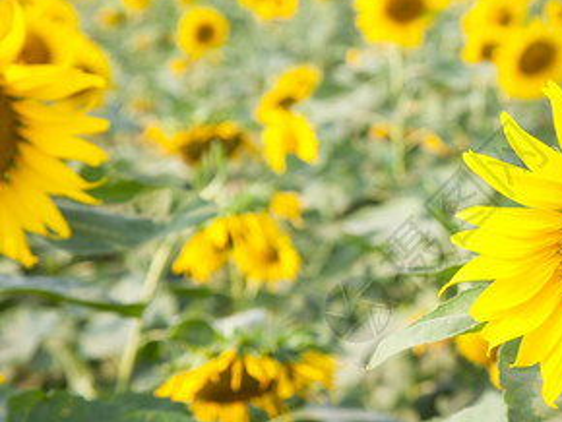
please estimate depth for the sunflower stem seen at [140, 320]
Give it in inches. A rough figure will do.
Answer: 49 in from the camera.
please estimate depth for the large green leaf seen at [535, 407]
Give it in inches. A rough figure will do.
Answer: 29 in from the camera.
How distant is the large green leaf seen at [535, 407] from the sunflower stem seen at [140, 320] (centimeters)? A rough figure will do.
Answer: About 58 cm apart.
